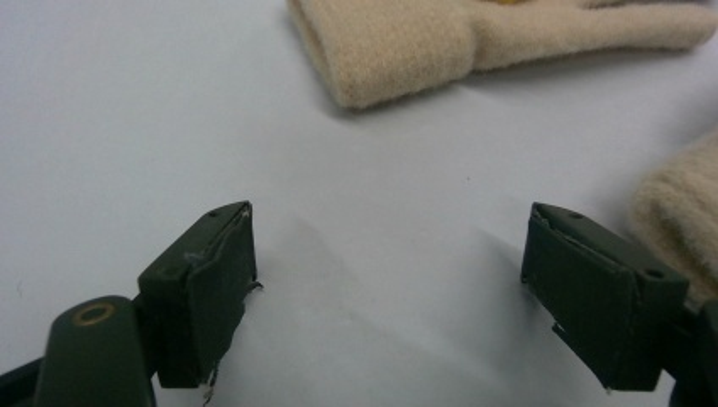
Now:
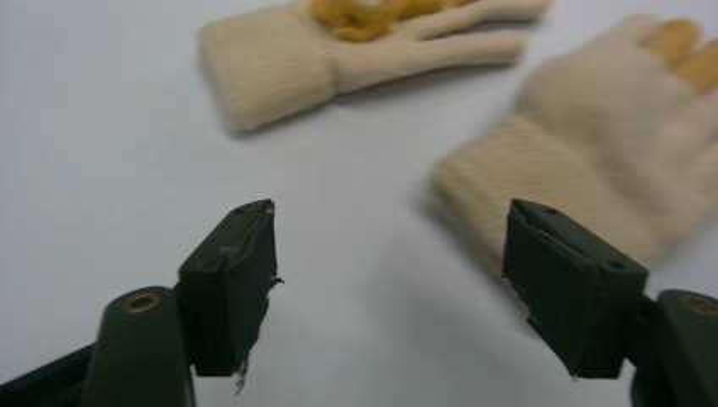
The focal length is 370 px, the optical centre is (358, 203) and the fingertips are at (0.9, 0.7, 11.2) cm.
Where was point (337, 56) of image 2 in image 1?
[486, 18]
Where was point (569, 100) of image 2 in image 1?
out of view
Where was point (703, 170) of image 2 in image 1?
out of view
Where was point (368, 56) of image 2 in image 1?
[526, 22]
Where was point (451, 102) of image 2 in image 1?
[619, 94]
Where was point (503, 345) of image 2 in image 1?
out of view
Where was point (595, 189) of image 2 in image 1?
out of view
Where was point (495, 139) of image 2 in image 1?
out of view
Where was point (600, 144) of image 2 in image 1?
out of view
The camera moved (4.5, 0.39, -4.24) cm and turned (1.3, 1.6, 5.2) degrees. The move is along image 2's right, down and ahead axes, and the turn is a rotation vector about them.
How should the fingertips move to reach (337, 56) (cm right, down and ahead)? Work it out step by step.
Same point in image 1: (486, 18)
Lens distortion: small
Without the rotation = (486, 18) rotated by (-1.3, -1.6, -5.2) degrees = (457, 20)
Disparity in x = 457 - 337 = 120 px
Pixels from centre = 457 - 358 = 99 px
Depth = (focal length · move right - pixels from centre · move ahead) / disparity = (370 · 4.5 - 99 · (-4.24)) / 120 = (1665 - (-419.76)) / 120 = 2084.76 / 120 = 17.4 cm
Right of the camera = (x - centre x) · depth / focal length = (337 - 358) · 17.4 / 370 = -1.0 cm
Down from the camera = (y - centre y) · depth / focal length = (56 - 203) · 17.4 / 370 = -6.9 cm
From the fingertips = (right, down, depth) - fingertips = (-1.0, -6.9, 17.4) - (0.9, 0.7, 11.2) = (-1.9, -7.6, 6.2) cm
Would closing now pinch that exact spot? no
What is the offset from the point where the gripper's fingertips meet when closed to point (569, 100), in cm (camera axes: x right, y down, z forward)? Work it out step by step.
Same point in image 1: out of view, so can't triangulate
Estimated depth ≈ 14.5 cm
Right of the camera = (x - centre x) · depth / focal length = (569 - 358) · 14.5 / 370 = 8.3 cm
Down from the camera = (y - centre y) · depth / focal length = (100 - 203) · 14.5 / 370 = -4.0 cm
From the fingertips = (right, down, depth) - fingertips = (8.3, -4.0, 14.5) - (0.9, 0.7, 11.2) = (7.4, -4.7, 3.3) cm
Would closing now pinch that exact spot? no
